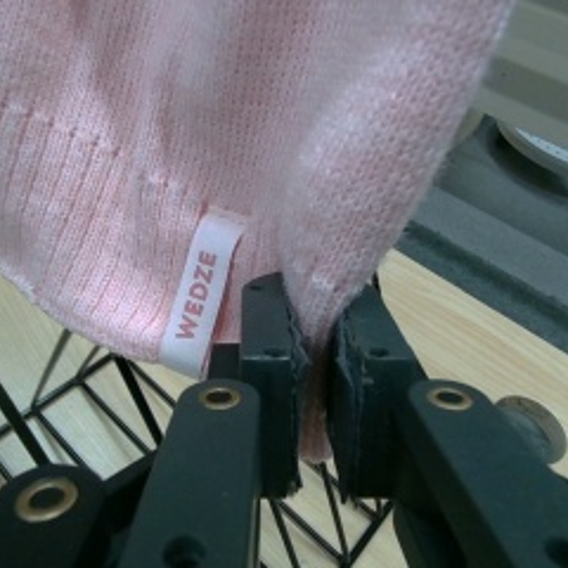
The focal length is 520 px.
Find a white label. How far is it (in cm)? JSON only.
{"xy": [199, 292], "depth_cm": 12.7}
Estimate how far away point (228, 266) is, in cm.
12.4
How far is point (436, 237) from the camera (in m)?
1.407
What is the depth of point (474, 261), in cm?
135.6
